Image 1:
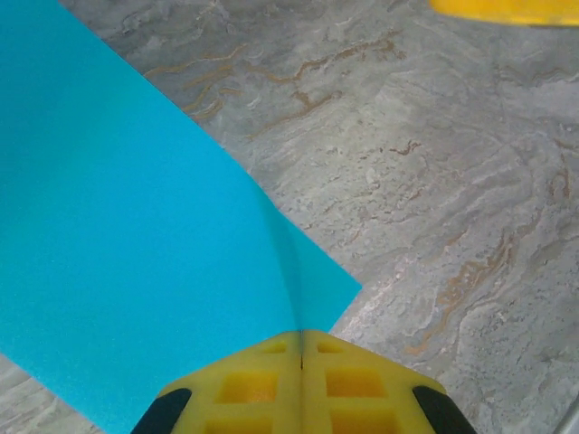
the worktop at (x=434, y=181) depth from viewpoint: 6 inches
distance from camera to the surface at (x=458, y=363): 6 inches
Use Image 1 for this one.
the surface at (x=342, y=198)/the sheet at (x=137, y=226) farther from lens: the surface at (x=342, y=198)
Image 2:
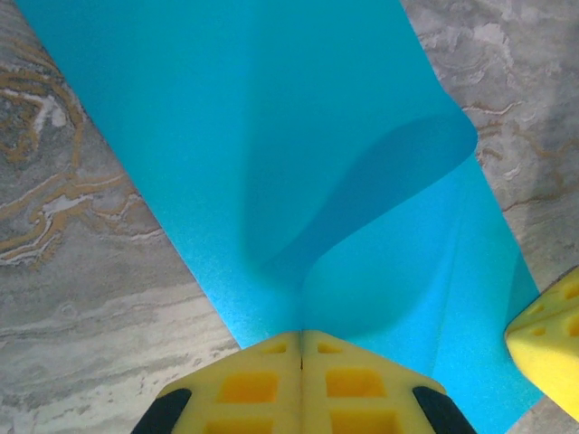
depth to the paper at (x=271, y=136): 4 inches
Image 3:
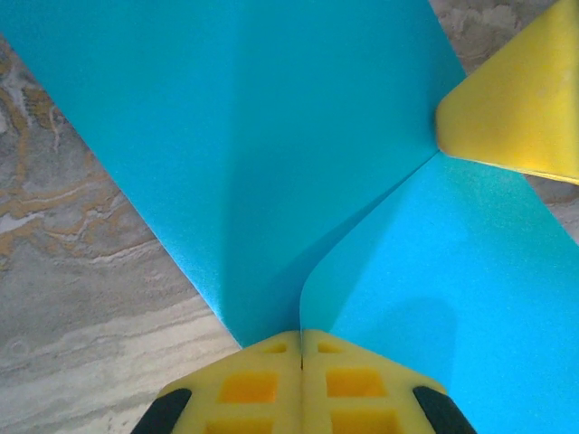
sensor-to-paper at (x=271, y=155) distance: 4 inches
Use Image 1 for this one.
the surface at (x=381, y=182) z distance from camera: 6 inches
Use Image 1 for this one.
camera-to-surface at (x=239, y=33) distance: 6 inches
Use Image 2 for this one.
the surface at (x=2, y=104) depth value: 3 inches
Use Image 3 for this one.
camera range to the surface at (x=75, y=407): 3 inches
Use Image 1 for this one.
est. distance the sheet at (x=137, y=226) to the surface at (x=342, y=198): 3 inches
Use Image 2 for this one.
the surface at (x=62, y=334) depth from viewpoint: 4 inches
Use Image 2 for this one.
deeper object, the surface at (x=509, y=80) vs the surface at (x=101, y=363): the surface at (x=509, y=80)
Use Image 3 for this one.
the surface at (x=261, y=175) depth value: 4 inches
